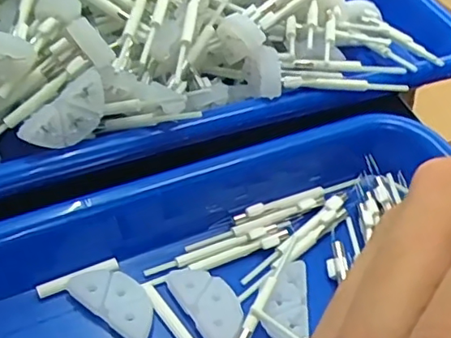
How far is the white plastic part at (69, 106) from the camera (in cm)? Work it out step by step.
Endpoints: (21, 140), (99, 73)
Real span ≈ 4.2 cm
Span in pixels = √((99 − 21)² + (140 − 73)²) = 103 px
Focal length ≈ 580 px
Distance from the camera = focal length × real span / span in pixels = 580 × 4.2 / 103 = 23.7 cm
